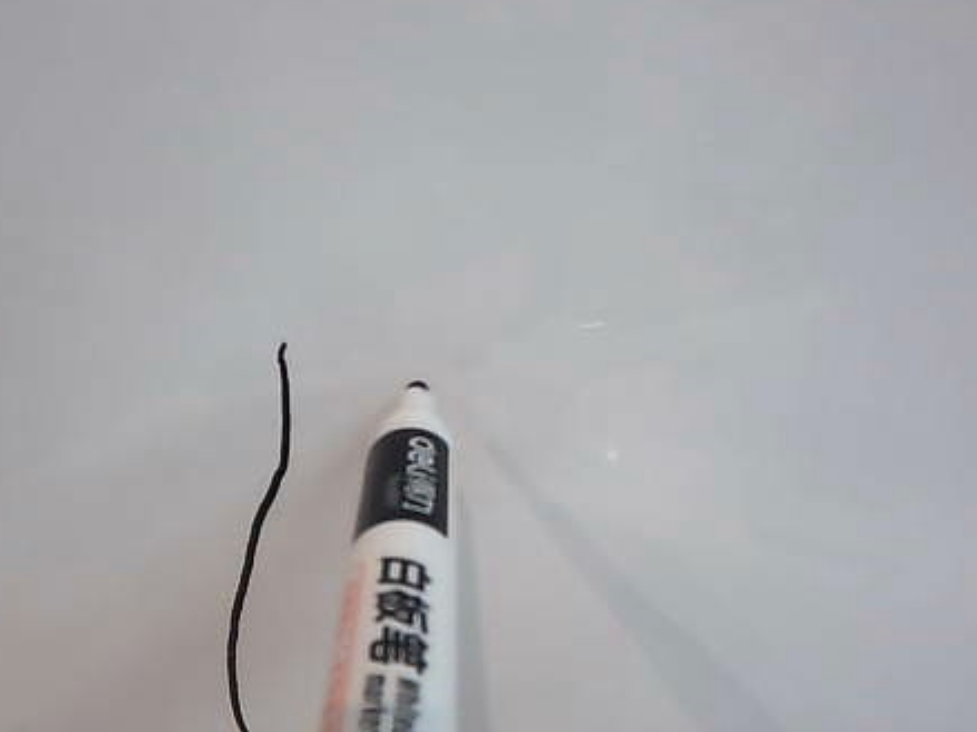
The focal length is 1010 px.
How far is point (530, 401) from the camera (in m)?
0.193
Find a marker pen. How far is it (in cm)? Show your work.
Location: (388, 675)
Endpoints: (331, 680), (457, 697)
Span in the image = sqrt((457 - 331)**2 + (697 - 680)**2) = 127 px
Physical span ~ 1.4 cm
Depth = focal length * physical span / span in the image = 1010 * 1.4 / 127 = 11.1 cm
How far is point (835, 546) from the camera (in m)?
0.175
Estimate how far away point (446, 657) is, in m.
0.121
